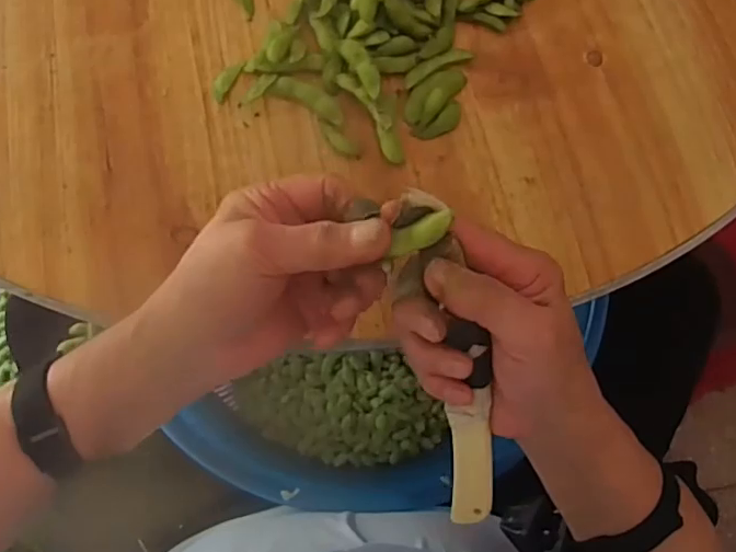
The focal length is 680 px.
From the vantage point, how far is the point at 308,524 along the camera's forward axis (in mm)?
442

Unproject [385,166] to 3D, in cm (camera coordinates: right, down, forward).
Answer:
(1.1, -6.7, 41.1)

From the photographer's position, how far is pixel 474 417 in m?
0.334

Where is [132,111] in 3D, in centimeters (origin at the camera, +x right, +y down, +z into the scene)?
(-15.3, -10.7, 41.3)

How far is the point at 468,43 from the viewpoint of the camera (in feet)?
1.405

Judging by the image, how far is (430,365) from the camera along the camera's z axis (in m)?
0.314

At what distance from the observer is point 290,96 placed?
16.30 inches

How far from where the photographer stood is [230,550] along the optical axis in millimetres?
438

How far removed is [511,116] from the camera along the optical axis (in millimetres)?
420

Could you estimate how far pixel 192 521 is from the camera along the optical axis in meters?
0.509

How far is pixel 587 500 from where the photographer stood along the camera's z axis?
34.4 centimetres

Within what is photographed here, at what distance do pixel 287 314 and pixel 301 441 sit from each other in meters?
0.298

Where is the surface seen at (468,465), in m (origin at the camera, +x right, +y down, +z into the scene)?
(0.054, 0.101, 0.347)
